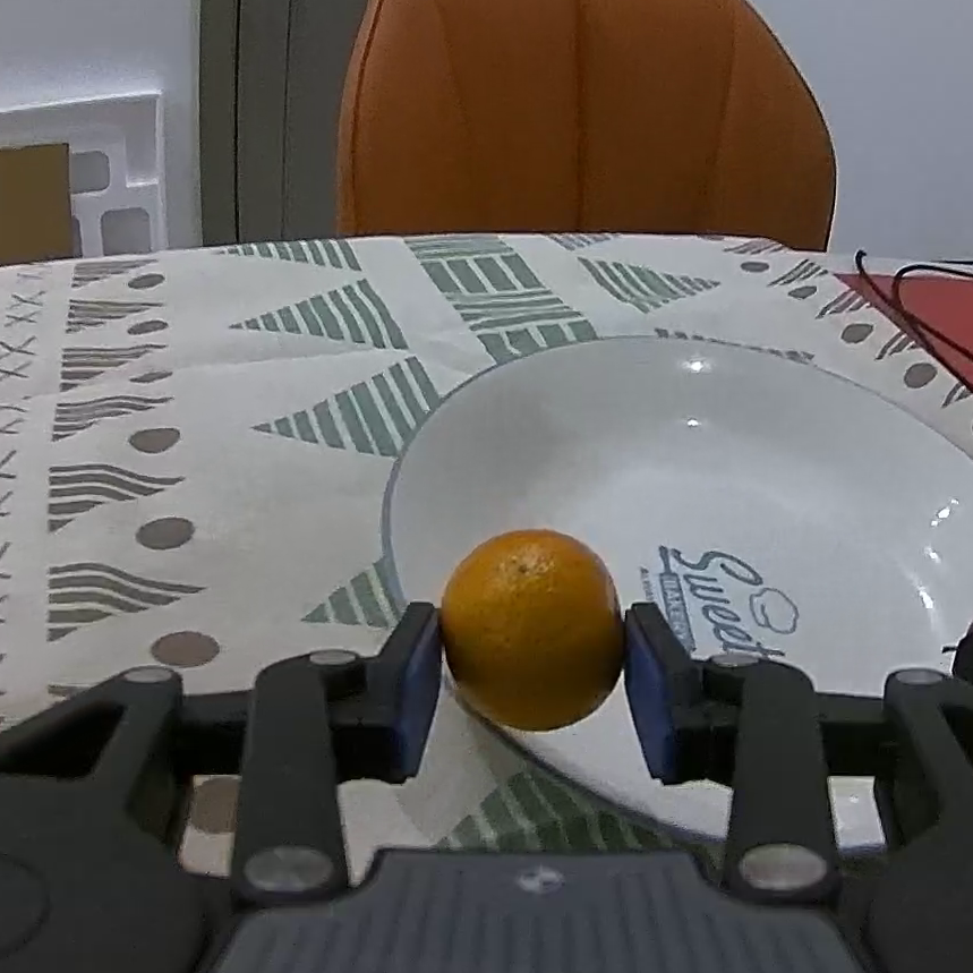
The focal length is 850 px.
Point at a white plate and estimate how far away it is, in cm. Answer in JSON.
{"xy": [787, 512], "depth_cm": 28.8}
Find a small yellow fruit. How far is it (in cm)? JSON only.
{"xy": [530, 624], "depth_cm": 13.5}
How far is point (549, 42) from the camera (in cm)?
67.1
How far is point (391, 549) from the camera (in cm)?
20.6
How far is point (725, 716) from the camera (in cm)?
10.2
